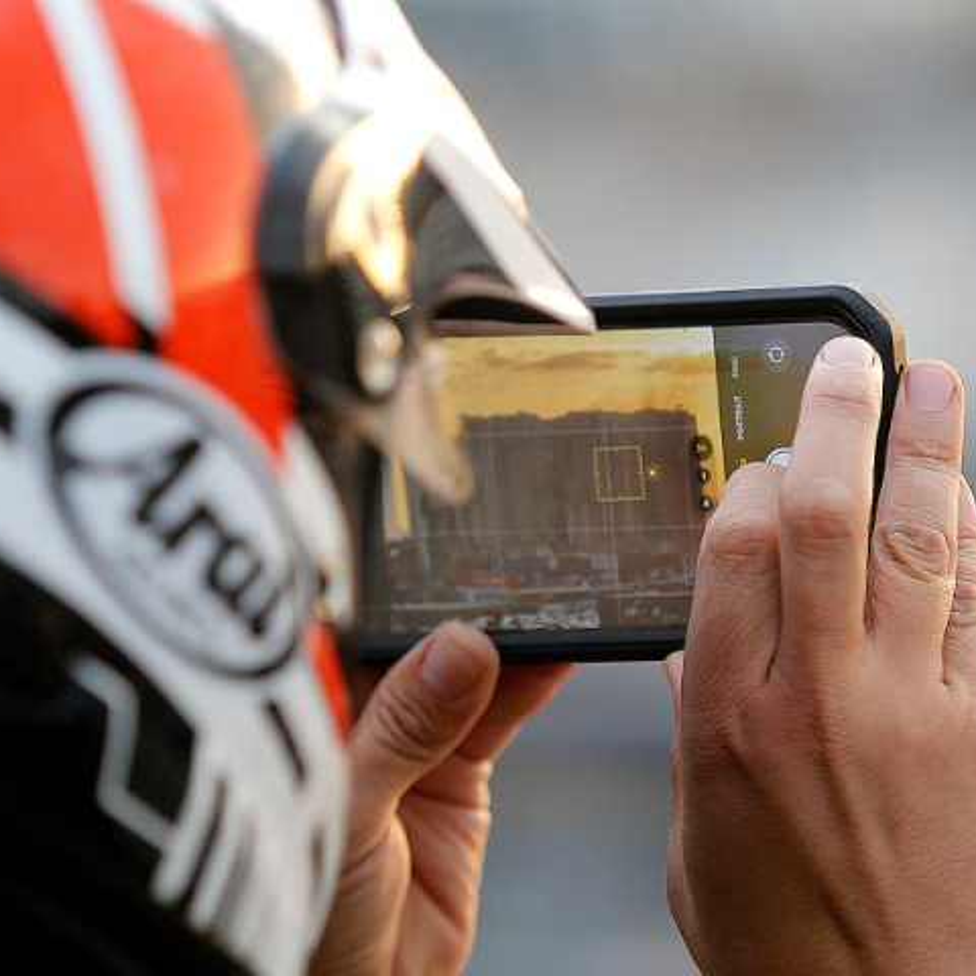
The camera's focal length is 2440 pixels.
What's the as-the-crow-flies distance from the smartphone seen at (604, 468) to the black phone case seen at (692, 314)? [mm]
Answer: 45 millimetres
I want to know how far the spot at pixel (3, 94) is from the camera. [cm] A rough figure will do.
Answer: 39 centimetres
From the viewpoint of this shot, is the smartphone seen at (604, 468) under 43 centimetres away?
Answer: No
